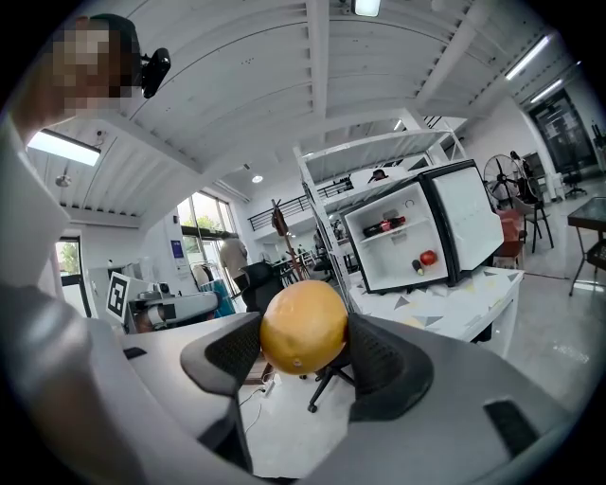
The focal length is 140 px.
| depth reading for pixel (246, 317) | 8 cm |
| more remote of pixel (386, 131) and pixel (367, 252) | Pixel (386, 131) |
| lens-to-pixel (237, 153) distance | 172 cm |
| Euclidean pixel (237, 153)–pixel (386, 131) | 586 cm |
| deeper object, pixel (347, 136) vs pixel (302, 211) | Pixel (302, 211) |
| depth at pixel (347, 187) | 671 cm |
| pixel (302, 211) ↔ pixel (367, 252) distance | 610 cm |
| 3D distance between pixel (246, 317) and pixel (347, 136) | 626 cm |
